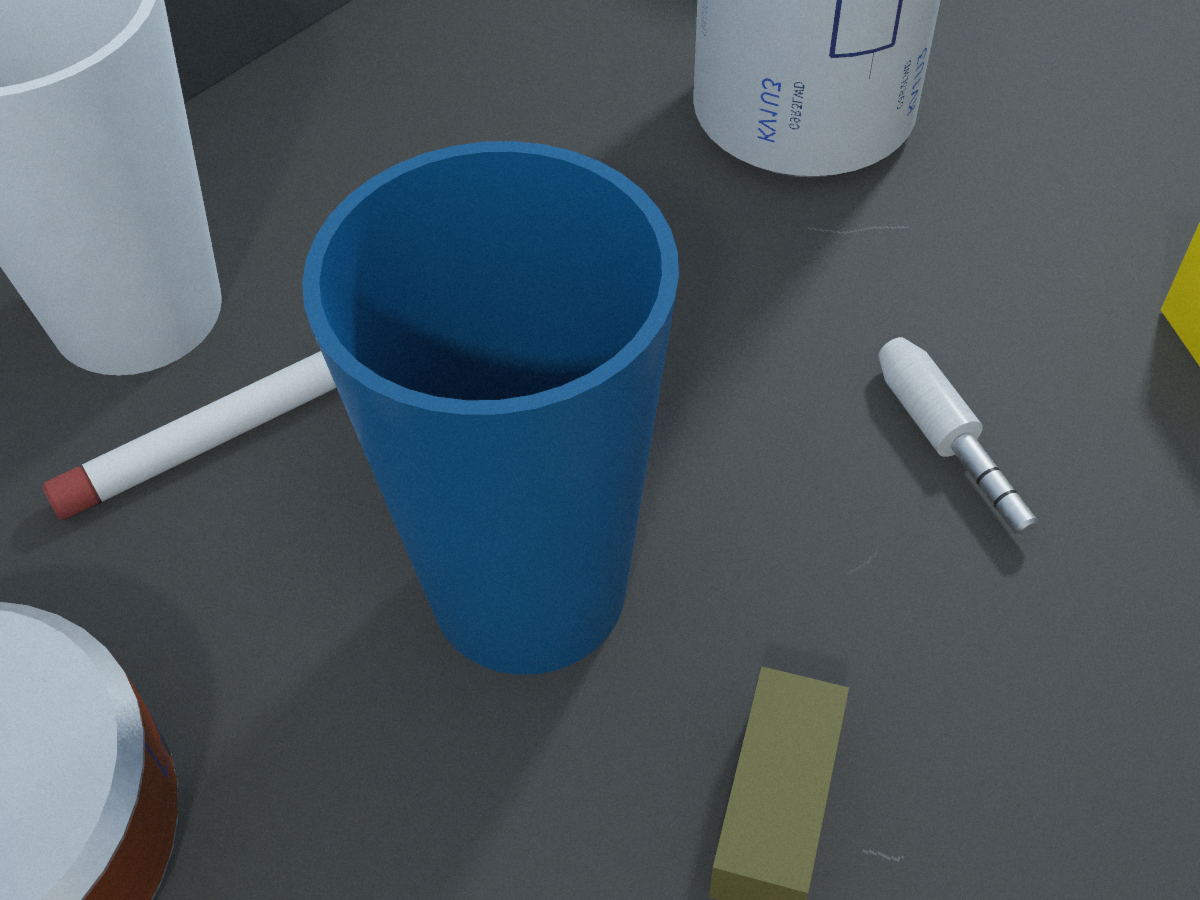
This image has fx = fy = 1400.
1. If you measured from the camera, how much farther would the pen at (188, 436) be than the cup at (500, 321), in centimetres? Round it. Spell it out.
six centimetres
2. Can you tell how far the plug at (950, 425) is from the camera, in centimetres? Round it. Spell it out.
thirty-five centimetres
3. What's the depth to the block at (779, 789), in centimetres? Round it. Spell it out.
twenty-nine centimetres
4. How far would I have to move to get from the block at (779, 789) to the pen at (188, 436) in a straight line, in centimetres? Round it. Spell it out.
seventeen centimetres
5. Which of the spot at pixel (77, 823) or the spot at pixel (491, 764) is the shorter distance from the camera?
the spot at pixel (77, 823)
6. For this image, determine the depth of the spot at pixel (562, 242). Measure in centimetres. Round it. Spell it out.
twenty-eight centimetres
